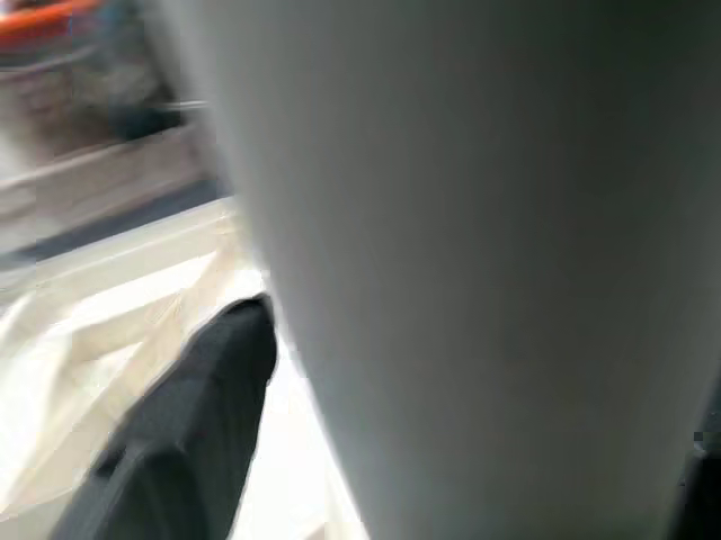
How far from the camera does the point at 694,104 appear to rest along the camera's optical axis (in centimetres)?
3.6

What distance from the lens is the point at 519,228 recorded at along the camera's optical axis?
0.04 m

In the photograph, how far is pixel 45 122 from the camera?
0.91m

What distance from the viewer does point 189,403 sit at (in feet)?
0.21

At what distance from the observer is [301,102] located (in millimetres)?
43

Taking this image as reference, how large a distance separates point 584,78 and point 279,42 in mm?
26

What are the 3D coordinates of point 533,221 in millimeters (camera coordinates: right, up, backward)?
(16, 4, -43)

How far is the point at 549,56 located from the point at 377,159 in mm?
16

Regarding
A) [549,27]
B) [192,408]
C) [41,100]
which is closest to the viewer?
[549,27]

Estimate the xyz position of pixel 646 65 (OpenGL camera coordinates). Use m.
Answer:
(0.022, 0.015, -0.035)

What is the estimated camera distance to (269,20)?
42mm

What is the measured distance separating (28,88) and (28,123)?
6.6 centimetres

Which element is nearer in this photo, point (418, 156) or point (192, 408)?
point (418, 156)

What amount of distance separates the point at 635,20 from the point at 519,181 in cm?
1.4

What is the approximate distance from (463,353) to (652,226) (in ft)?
0.08

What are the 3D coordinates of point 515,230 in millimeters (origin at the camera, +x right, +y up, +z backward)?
(15, 3, -43)

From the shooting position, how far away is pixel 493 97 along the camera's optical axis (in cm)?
3.8

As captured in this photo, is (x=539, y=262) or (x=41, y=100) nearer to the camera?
(x=539, y=262)

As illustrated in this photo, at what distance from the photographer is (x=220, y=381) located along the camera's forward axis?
0.224ft

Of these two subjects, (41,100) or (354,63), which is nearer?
(354,63)

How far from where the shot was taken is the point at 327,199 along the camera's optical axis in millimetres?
48

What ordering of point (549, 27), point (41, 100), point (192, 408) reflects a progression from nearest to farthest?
point (549, 27) → point (192, 408) → point (41, 100)

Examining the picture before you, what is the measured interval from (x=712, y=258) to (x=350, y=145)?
36 mm
